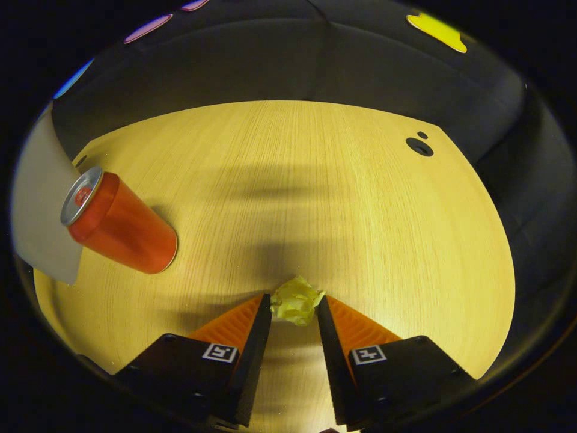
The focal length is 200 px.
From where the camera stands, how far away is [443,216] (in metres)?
0.189

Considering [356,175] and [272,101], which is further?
[272,101]

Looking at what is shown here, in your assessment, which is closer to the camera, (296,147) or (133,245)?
(133,245)

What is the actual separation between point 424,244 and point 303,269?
137 mm

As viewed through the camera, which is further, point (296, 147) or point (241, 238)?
point (296, 147)

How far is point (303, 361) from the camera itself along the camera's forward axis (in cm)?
11.2

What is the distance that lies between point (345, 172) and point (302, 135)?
0.326ft

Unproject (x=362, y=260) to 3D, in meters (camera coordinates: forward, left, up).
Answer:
(0.164, -0.068, -0.045)

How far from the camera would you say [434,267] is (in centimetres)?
15.5

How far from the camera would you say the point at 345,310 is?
112 millimetres

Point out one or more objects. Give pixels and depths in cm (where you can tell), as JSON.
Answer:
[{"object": "yellow crumpled paper", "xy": [296, 305], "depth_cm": 12.6}, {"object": "tabletop", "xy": [323, 198], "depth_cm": 20.0}, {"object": "can", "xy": [119, 225]}]

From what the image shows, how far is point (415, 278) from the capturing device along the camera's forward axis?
0.151 m

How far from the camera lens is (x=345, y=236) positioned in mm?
177

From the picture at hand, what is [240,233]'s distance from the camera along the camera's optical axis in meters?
0.179

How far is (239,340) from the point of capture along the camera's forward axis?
77 millimetres

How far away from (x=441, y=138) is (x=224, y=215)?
1.550 feet

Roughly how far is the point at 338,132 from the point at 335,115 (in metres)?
0.072

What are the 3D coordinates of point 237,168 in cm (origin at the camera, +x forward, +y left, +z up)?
(22.5, 6.3, 6.8)
